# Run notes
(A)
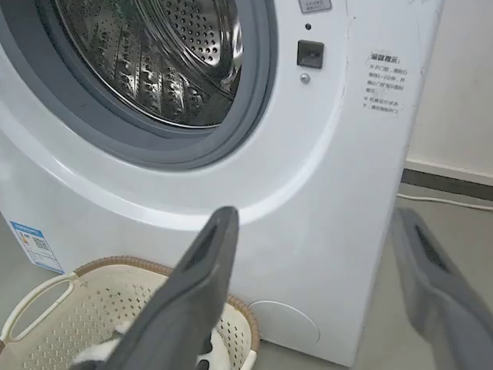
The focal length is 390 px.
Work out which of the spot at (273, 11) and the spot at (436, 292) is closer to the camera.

spot at (436, 292)

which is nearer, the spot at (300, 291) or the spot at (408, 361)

spot at (300, 291)

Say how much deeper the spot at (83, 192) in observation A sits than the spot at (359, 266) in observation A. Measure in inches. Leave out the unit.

5.7

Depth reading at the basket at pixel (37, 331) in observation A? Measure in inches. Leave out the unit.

21.3

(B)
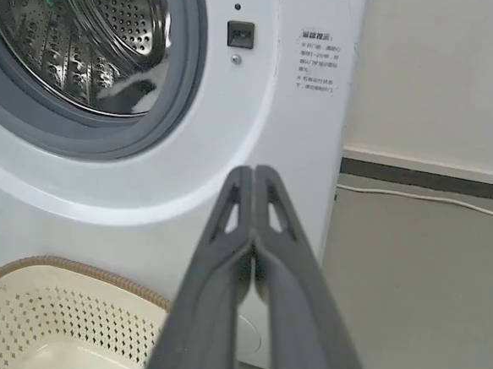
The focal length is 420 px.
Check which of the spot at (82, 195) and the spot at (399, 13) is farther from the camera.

spot at (399, 13)

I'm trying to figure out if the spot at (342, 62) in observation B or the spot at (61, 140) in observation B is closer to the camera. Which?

spot at (342, 62) in observation B

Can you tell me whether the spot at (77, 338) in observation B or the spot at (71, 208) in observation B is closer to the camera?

spot at (71, 208) in observation B

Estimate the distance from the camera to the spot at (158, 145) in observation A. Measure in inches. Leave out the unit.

19.8

